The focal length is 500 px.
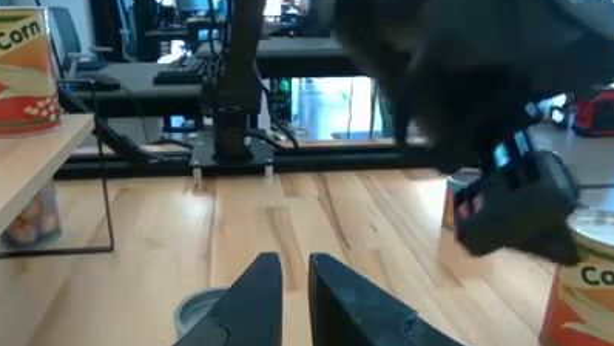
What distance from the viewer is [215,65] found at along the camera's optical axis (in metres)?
0.686

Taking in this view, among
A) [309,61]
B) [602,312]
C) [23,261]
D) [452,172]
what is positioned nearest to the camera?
[452,172]

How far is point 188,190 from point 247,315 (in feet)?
2.089

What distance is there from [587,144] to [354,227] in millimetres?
4230

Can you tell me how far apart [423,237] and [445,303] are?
5.25 inches

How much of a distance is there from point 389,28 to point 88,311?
338 mm

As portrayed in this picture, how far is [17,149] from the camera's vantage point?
346 millimetres

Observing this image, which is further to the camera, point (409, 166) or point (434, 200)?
point (409, 166)

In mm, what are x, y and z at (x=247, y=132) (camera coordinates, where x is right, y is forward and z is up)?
(-93, 764, 62)

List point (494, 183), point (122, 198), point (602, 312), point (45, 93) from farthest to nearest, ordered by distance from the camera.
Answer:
point (122, 198)
point (45, 93)
point (602, 312)
point (494, 183)

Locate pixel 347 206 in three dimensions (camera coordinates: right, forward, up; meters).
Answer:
(0.050, 0.647, -0.043)

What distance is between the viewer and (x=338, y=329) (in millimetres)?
87

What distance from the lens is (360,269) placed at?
491mm

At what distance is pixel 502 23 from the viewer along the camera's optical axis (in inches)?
8.41

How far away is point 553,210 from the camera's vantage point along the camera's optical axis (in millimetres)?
246

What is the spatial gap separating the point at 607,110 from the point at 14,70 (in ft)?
15.621

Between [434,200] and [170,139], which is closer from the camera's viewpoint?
[434,200]

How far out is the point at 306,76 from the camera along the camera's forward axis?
3.828 feet

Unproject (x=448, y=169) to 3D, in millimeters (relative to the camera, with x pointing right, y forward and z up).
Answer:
(83, 309, 2)

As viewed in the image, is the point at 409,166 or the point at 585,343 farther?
the point at 409,166

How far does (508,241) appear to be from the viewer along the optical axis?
25.8cm

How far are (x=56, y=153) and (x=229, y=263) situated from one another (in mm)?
213

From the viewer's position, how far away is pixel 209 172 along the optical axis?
29.34 inches
